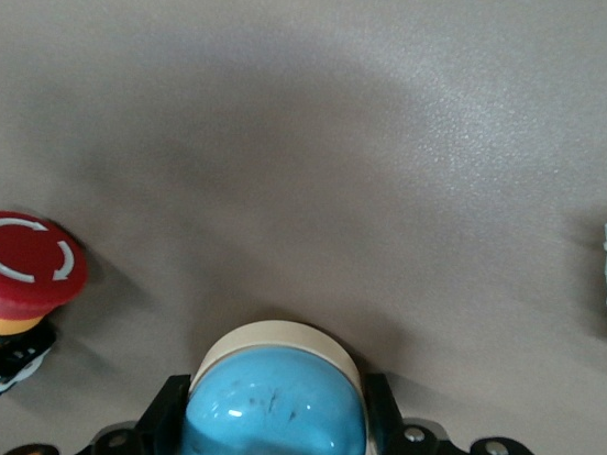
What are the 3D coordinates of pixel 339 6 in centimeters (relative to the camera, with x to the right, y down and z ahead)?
(1.0, -6.3, 12.1)

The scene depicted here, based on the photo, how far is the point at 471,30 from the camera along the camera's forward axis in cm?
12.1

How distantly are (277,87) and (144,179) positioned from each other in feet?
0.170

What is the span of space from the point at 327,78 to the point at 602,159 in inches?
3.38

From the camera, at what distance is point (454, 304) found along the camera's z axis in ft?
0.462

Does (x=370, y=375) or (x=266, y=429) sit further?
(x=370, y=375)

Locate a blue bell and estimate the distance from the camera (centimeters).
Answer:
(277, 417), 11.6 centimeters

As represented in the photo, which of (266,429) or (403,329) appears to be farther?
(403,329)

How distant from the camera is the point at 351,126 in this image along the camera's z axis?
129 mm

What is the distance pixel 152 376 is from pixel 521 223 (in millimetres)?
138

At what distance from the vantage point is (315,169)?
0.133m

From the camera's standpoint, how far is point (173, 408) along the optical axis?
134 mm

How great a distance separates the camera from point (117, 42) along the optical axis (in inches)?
5.02

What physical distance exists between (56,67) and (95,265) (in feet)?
0.211

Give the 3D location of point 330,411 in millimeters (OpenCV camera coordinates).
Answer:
(8, 53, 121)

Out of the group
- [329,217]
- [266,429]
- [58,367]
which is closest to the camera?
[266,429]

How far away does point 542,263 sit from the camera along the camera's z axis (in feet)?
0.444

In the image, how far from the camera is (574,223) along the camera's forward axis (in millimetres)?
132
